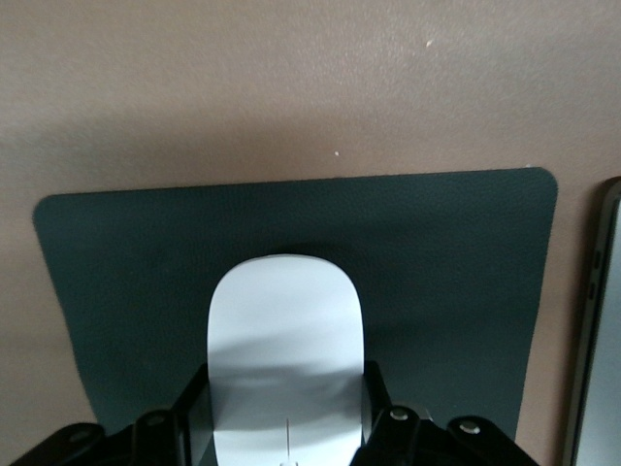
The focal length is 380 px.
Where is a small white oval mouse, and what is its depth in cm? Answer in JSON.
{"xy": [285, 344], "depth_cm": 14.3}
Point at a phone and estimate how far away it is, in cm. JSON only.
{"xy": [594, 446], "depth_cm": 19.3}
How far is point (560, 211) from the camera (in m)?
0.157
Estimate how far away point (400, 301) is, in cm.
16.7
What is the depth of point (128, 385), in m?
0.175
